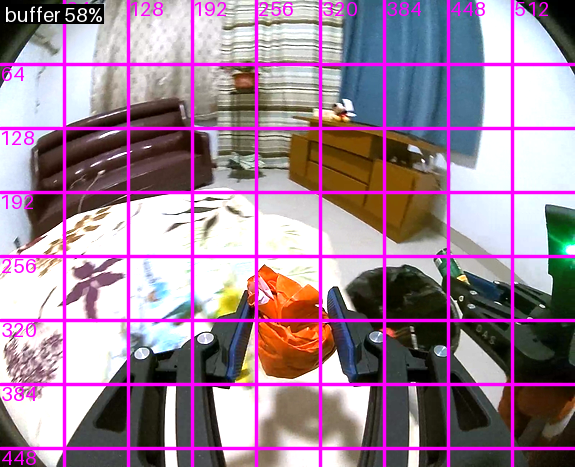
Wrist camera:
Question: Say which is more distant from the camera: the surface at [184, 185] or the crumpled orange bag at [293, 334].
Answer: the surface at [184, 185]

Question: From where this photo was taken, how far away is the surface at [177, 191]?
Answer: 1.83m

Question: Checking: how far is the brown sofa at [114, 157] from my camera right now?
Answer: 1.52m

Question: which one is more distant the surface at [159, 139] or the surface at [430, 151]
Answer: the surface at [159, 139]

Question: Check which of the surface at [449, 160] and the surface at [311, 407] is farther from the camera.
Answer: the surface at [449, 160]

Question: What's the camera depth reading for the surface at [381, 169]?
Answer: 1.32m

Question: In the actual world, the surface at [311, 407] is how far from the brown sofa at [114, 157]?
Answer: 2.40m

